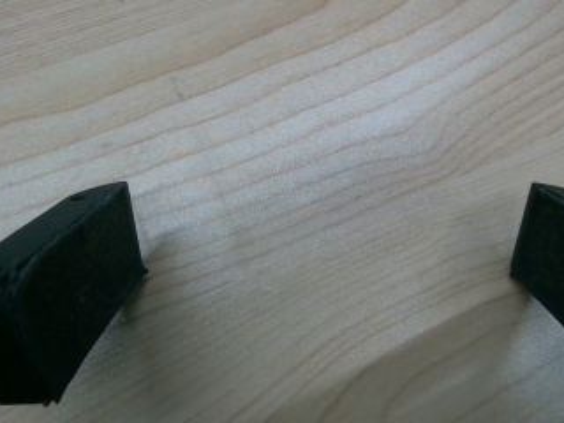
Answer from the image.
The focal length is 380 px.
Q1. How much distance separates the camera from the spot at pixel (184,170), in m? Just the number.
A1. 0.105

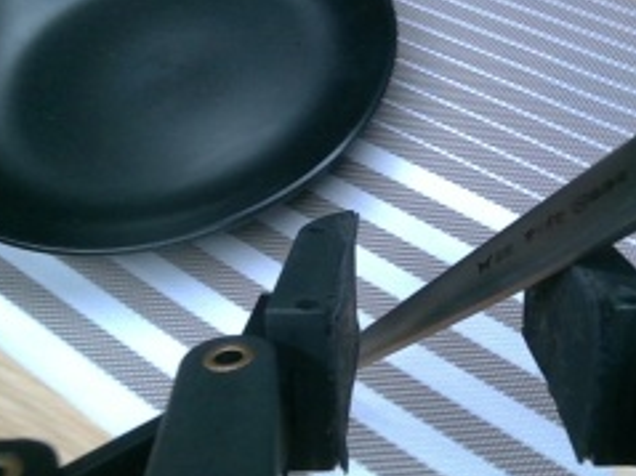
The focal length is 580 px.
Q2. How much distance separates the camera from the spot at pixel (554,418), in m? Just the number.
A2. 0.189

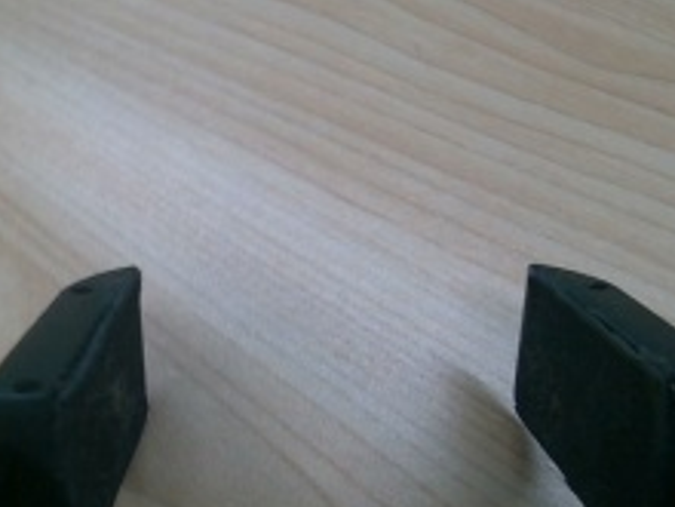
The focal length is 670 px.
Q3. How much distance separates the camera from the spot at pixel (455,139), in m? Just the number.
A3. 0.144

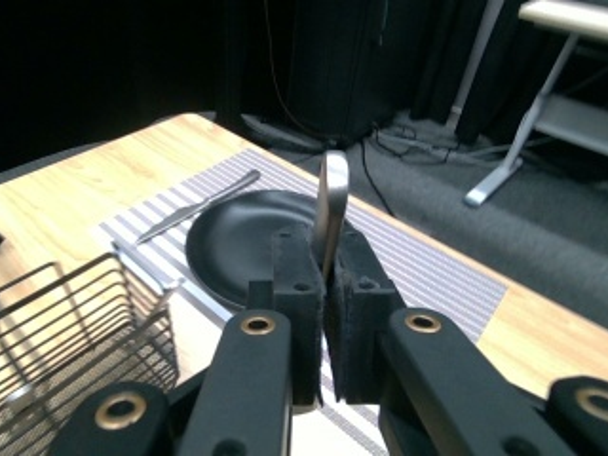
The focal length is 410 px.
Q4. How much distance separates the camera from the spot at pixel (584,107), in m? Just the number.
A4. 1.923

